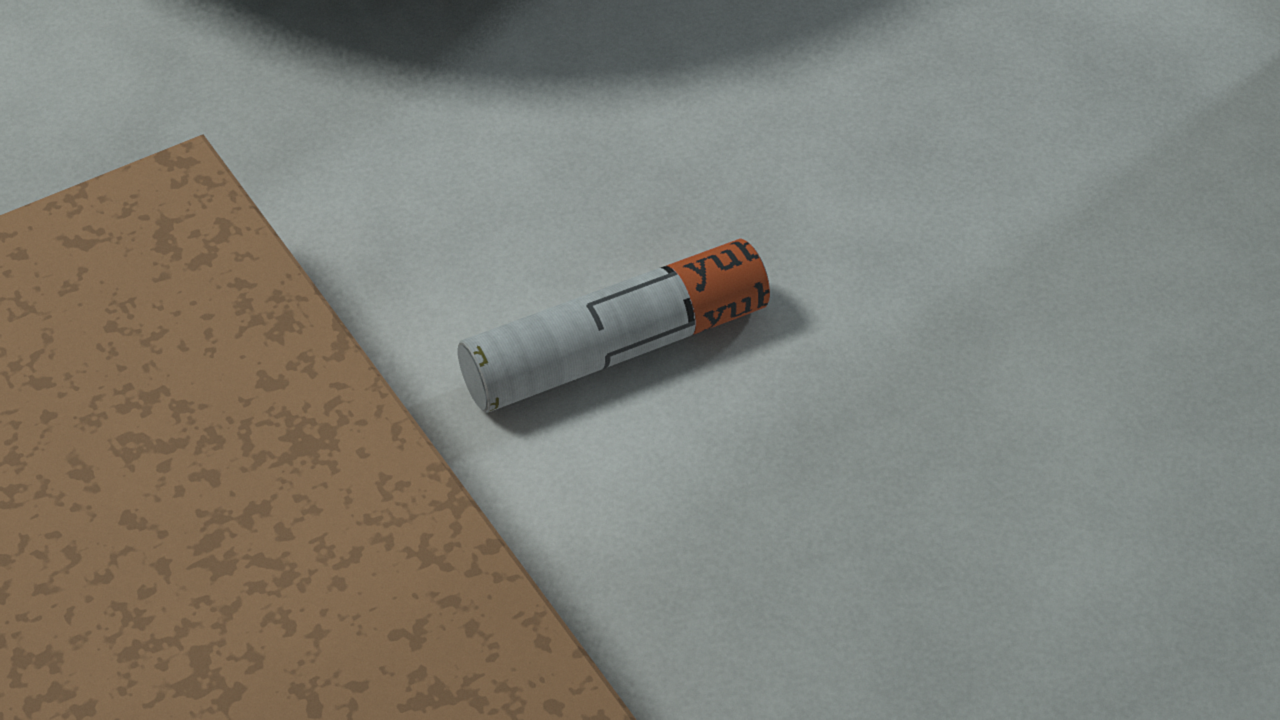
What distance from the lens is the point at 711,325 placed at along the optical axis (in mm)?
303

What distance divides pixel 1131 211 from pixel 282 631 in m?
0.15

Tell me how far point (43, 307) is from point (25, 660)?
2.15 inches

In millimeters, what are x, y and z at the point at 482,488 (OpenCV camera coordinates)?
(-21, 17, 289)

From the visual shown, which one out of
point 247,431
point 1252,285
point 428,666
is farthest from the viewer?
point 1252,285

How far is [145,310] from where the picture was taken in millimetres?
281

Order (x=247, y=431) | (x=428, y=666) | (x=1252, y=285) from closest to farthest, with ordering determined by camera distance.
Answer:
(x=428, y=666) < (x=247, y=431) < (x=1252, y=285)

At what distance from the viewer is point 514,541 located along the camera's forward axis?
28.3 centimetres

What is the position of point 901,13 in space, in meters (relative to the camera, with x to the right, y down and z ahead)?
(0.043, -0.057, 0.354)

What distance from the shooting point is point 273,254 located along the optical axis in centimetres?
28.7

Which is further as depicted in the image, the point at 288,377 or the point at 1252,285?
the point at 1252,285

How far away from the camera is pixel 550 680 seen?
24.4 cm

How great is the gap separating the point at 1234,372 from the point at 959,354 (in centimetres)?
3.9

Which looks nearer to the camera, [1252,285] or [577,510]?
[577,510]

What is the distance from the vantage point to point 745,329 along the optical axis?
308mm

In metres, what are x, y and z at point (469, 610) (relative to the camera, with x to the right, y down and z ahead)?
(-0.020, 0.029, 0.250)

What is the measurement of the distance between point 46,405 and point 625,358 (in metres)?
0.08

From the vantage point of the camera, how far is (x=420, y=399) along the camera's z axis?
29.9cm

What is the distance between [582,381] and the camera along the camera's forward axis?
30.1 cm

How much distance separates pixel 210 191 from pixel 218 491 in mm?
52

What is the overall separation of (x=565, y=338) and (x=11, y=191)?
0.09m

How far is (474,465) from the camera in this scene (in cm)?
29.1
